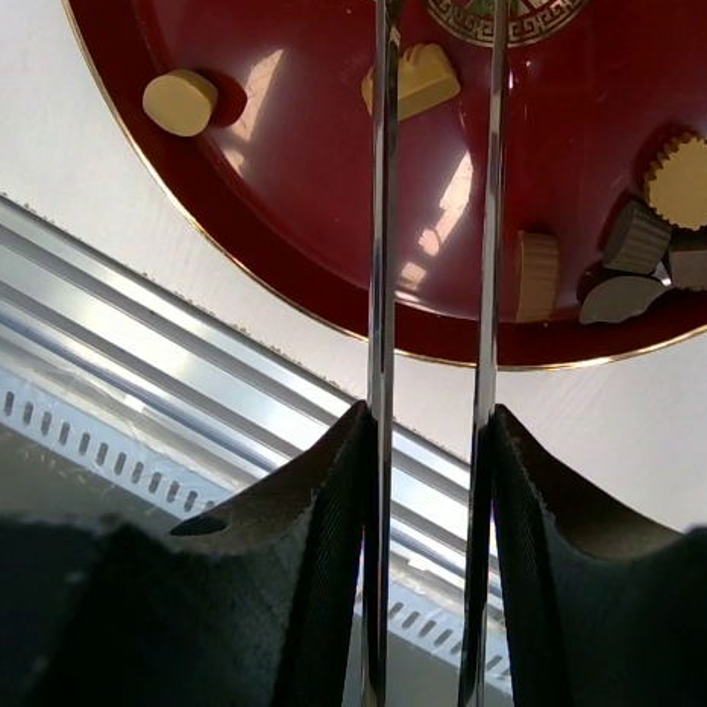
Determine if the plate at (x=622, y=62) is positioned left of the end effector. (yes/no)
no
Is the gold emblem at (x=460, y=5) left or right of the gripper, and by how much, in millimetres? Answer in a sentence.
My estimate is 9 mm to the right.
How far does the camera sit from the plate at (x=622, y=62), in millimetres? Tell me briefly.
Somewhere near 203 mm.
How far ahead, along the approach direction, is the gold emblem at (x=460, y=5) from the gripper fingers, in millimetres? Tell me briefly.
136 mm in the pointing direction.
